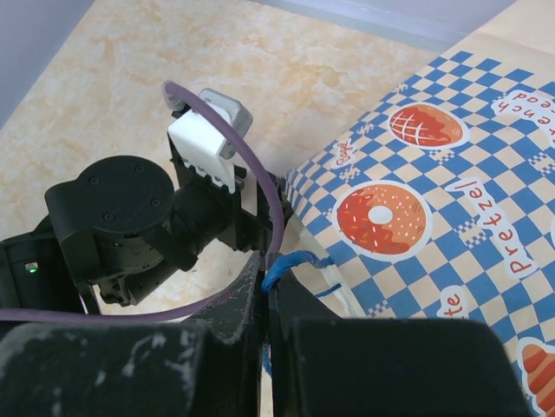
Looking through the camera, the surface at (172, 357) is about 32 mm away.
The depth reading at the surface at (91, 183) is 202 mm.
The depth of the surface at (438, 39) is 430 mm.
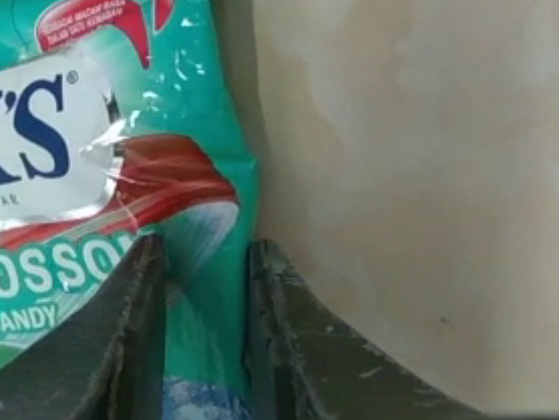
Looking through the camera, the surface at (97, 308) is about 108 mm away.
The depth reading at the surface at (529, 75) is 124 mm.
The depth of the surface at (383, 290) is 144 mm.
